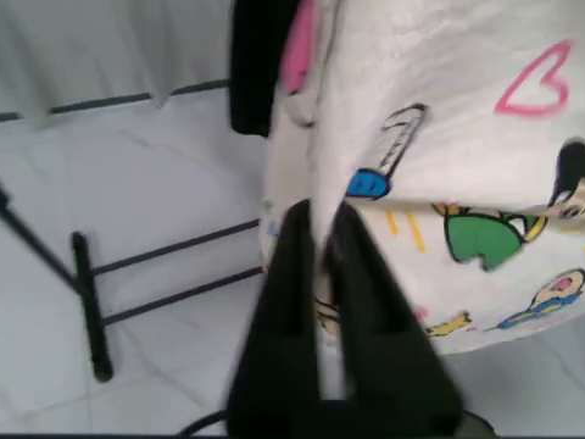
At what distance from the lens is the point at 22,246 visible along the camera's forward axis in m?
1.05

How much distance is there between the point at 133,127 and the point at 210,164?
0.976 feet

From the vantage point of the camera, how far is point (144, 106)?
1.36 metres

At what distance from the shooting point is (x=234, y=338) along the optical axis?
1.00 m

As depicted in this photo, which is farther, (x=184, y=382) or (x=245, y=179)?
(x=245, y=179)

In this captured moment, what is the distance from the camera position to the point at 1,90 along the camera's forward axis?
1.11 meters

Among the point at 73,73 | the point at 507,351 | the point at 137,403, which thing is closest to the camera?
the point at 137,403

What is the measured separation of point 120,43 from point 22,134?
0.43m

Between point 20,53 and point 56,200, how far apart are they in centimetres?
43.2

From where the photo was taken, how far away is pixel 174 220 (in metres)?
1.16

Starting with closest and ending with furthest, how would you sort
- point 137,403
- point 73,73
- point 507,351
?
point 137,403 → point 507,351 → point 73,73

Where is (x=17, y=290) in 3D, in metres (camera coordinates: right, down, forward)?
(-0.704, 0.183, 0.990)

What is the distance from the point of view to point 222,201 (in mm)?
1208

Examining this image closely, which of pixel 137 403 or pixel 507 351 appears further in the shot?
pixel 507 351

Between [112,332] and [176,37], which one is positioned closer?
[112,332]

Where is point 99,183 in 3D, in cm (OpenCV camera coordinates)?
(-58.7, -10.9, 118.8)

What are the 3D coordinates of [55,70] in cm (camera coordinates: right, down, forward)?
(-73.4, -46.3, 120.1)

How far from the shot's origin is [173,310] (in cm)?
101.8

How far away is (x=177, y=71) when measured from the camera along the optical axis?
1338mm

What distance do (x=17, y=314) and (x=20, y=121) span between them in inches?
25.81

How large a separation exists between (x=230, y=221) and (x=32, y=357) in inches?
23.65

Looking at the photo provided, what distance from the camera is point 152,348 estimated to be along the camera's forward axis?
3.168 feet

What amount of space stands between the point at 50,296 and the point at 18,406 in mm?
257
